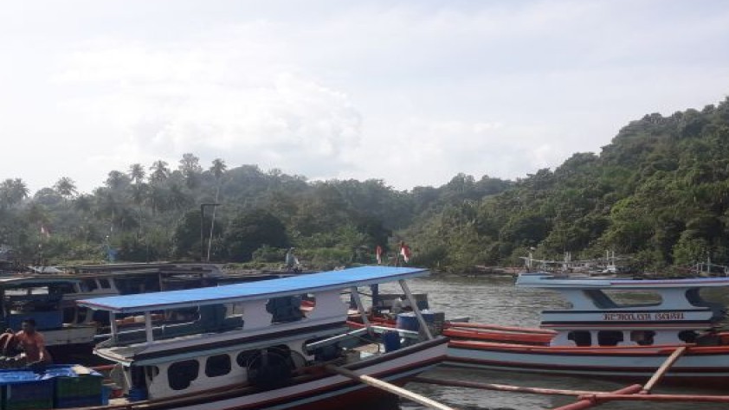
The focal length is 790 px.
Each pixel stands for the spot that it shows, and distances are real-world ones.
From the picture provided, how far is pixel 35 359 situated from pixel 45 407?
1604mm

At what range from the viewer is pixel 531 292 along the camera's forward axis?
164 ft

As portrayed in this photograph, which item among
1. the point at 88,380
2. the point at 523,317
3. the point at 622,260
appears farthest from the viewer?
the point at 622,260

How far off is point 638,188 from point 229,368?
62.5 meters

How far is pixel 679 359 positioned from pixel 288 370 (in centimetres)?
889

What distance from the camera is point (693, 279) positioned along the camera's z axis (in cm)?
1837

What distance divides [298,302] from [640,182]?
63912 mm

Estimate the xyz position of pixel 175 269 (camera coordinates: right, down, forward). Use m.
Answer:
(-6.58, 2.25, 27.53)

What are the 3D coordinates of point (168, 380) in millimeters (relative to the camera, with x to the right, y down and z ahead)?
(-3633, 3251, 14566)

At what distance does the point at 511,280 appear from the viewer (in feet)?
203

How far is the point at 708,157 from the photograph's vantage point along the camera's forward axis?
71.5m

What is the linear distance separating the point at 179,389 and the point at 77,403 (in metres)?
1.81

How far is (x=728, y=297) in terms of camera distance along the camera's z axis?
1685 inches

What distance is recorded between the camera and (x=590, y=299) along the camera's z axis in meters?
19.3

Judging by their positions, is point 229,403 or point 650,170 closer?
point 229,403

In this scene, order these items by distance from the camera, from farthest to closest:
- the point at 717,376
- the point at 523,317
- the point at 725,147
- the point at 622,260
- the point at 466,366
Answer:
the point at 725,147
the point at 622,260
the point at 523,317
the point at 466,366
the point at 717,376

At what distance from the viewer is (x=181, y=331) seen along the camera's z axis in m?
16.3

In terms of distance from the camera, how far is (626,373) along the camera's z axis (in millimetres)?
18452

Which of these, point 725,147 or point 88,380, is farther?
point 725,147

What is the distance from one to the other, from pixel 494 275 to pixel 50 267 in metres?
37.6

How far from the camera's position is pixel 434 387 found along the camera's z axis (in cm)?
1946

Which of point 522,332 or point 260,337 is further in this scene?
point 522,332

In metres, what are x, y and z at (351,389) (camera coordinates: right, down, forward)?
(-0.27, 3.65, 15.51)
